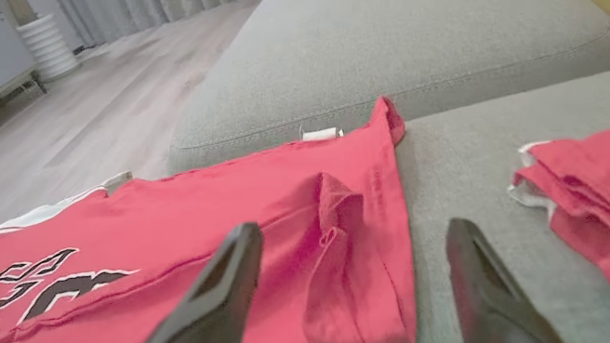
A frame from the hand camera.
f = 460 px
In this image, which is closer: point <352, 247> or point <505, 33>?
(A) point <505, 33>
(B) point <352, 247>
B
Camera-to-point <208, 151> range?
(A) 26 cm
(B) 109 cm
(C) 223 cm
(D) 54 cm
D
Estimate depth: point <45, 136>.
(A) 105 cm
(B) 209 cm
B
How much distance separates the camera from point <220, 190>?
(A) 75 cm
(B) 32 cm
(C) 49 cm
B
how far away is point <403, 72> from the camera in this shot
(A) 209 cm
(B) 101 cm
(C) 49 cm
C
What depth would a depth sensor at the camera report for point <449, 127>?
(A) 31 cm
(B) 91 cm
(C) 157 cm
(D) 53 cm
A
